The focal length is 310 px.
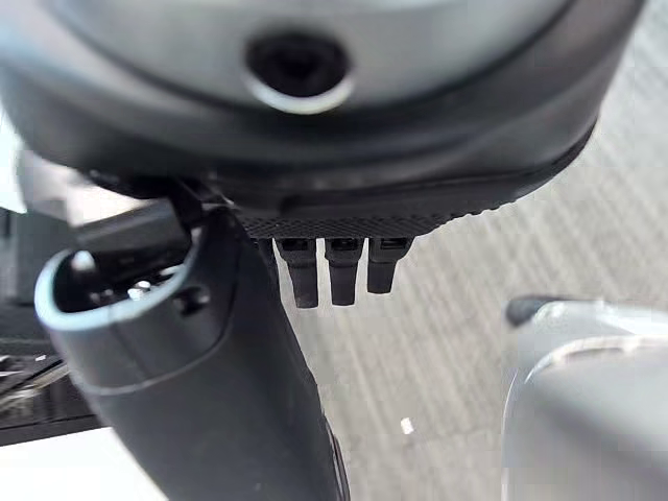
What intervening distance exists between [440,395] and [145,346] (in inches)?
27.19

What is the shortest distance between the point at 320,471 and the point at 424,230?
2.88 inches

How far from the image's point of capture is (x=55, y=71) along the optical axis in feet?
0.125

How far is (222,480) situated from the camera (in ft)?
0.200

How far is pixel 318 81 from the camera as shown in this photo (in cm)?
4.4

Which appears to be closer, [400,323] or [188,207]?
[188,207]

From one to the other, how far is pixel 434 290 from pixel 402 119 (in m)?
0.660

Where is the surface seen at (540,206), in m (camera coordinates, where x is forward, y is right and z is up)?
(0.602, 0.397, 0.108)

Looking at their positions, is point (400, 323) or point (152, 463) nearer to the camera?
point (152, 463)

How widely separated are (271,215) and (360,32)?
1.62 inches

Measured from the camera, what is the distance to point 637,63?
1.838ft

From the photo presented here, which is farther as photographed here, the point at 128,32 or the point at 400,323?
the point at 400,323

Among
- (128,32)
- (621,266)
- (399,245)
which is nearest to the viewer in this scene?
(128,32)

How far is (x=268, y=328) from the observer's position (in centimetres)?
6.2

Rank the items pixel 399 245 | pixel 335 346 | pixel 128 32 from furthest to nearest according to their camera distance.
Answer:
pixel 335 346 → pixel 399 245 → pixel 128 32

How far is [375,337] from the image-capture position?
0.717 m

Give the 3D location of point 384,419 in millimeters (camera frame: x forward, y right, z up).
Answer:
(688, 113, -343)

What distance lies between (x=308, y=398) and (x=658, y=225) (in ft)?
2.351

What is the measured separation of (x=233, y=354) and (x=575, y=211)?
707 millimetres

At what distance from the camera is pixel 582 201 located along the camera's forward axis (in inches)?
22.60

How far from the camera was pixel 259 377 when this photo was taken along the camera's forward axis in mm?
60

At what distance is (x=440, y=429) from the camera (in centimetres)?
63.2

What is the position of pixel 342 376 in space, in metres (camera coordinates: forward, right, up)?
(0.746, 0.024, -0.271)
